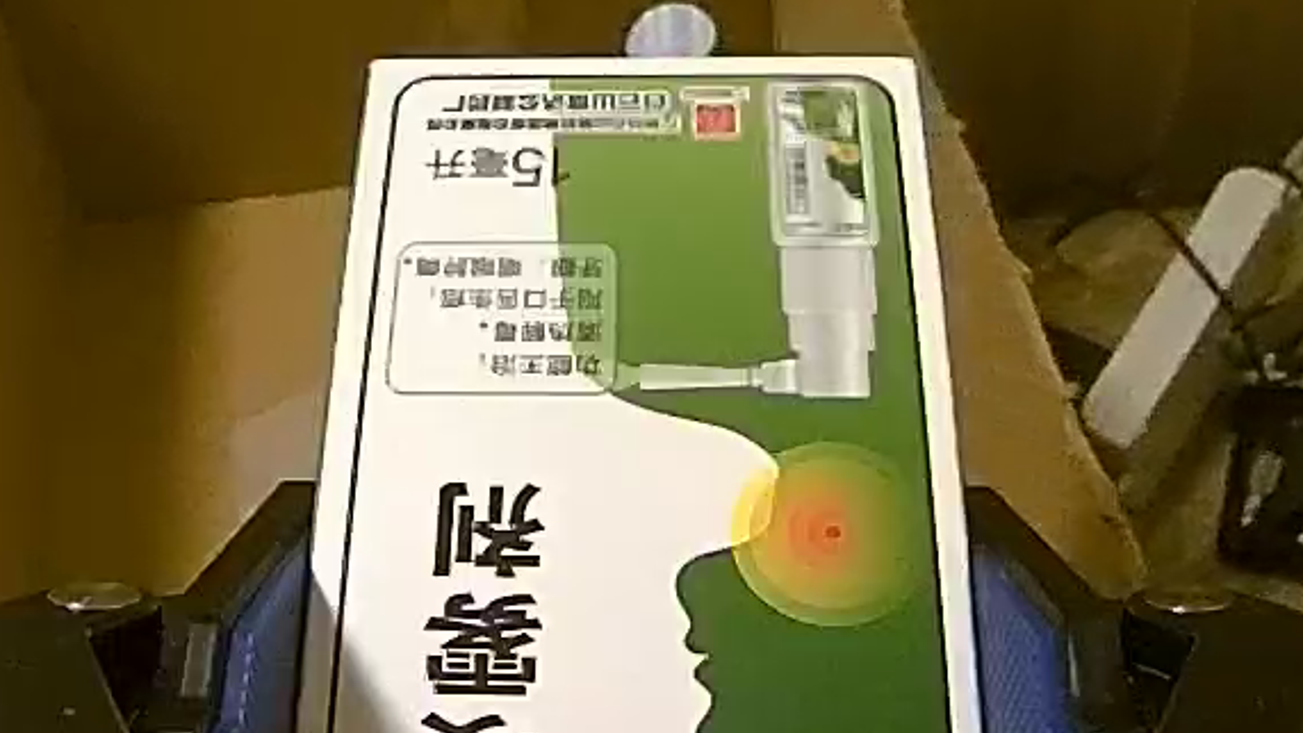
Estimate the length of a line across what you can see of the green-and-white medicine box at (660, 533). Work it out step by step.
Real span ≈ 4.8 cm
Endpoints: (317, 530), (966, 536)
Span in the image = √((966 − 317)² + (536 − 530)²) = 649 px
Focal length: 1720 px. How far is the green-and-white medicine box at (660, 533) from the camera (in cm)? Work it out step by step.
Depth = focal length × real span ÷ span in the image = 1720 × 4.8 ÷ 649 = 12.7 cm
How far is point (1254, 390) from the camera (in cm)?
76.9
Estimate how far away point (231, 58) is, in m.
0.447
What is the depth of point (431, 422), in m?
0.130
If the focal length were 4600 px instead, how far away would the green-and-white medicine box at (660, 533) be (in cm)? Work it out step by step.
Depth = focal length × real span ÷ span in the image = 4600 × 4.8 ÷ 649 = 34.0 cm
